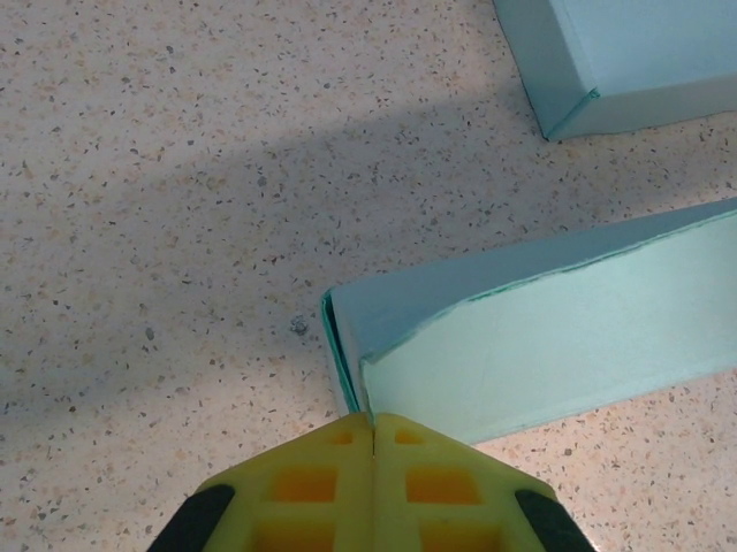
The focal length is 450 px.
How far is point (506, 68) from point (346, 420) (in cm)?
23.3

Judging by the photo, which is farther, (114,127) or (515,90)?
(515,90)

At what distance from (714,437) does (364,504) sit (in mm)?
239

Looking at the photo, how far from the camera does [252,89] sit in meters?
0.224

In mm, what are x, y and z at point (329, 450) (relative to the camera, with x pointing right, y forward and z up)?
(-6, 75, -29)

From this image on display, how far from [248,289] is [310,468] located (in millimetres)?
142

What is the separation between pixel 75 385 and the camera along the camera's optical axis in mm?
184

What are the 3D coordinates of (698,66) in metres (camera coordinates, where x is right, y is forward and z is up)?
(0.161, 0.217, 0.102)

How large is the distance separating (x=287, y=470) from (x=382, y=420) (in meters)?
0.022

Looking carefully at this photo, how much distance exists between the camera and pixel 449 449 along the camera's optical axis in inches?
2.93

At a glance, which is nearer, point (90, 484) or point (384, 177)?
point (90, 484)

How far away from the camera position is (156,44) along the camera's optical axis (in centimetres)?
22.2

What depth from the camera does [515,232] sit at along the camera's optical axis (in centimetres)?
22.8

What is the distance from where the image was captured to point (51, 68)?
212mm

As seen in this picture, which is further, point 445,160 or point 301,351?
point 445,160

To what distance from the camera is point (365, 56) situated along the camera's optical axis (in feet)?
0.781

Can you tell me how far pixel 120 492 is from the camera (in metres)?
0.178
